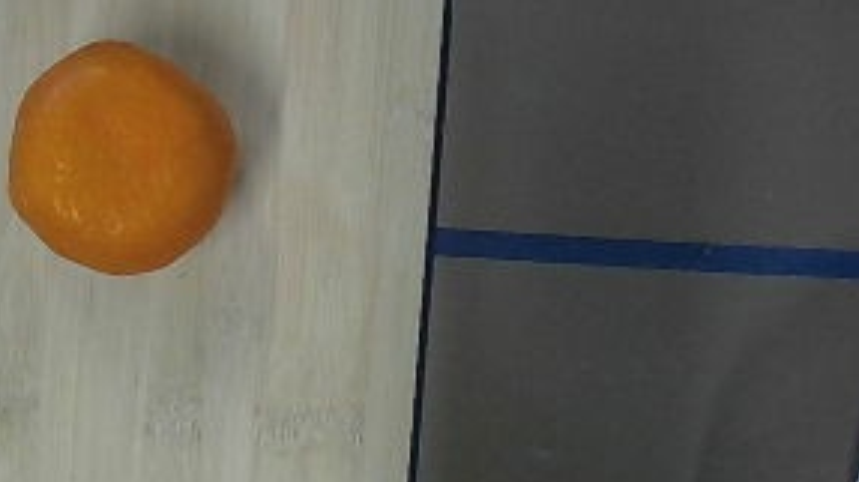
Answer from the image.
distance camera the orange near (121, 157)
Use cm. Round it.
~42cm
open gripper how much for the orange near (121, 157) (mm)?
~70mm
